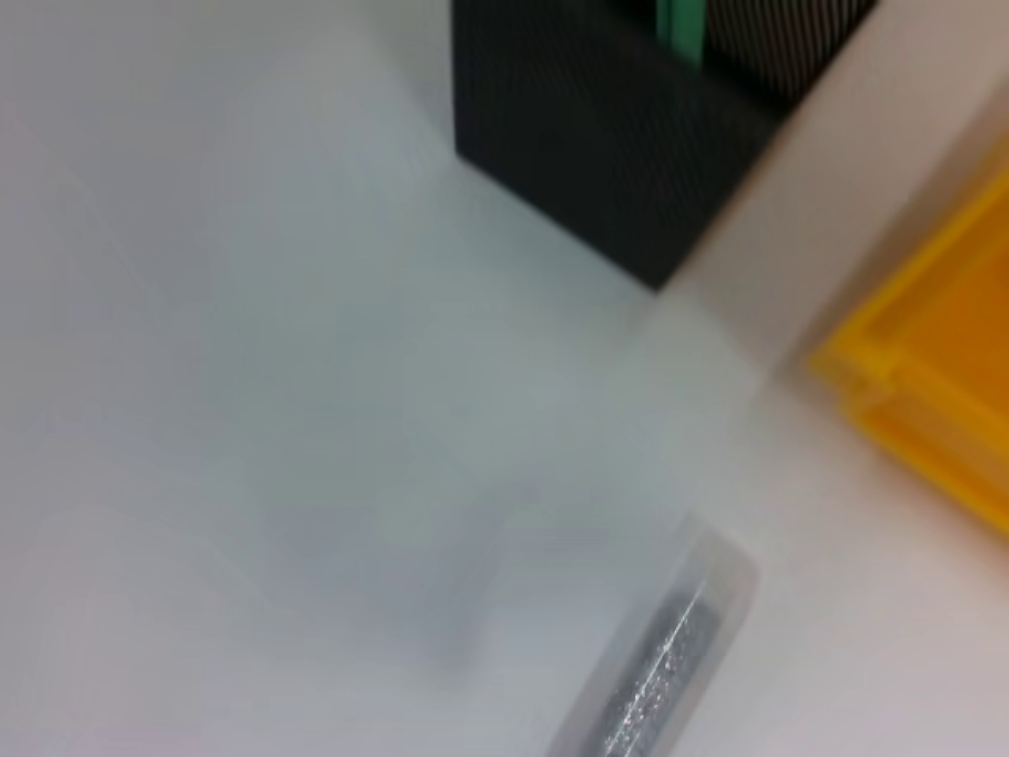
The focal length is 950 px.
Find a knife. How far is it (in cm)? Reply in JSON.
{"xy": [656, 685], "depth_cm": 24.3}
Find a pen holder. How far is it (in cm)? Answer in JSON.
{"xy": [615, 128], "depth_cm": 19.7}
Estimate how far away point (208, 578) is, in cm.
24.5
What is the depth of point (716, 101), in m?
0.166
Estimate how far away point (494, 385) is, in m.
0.258
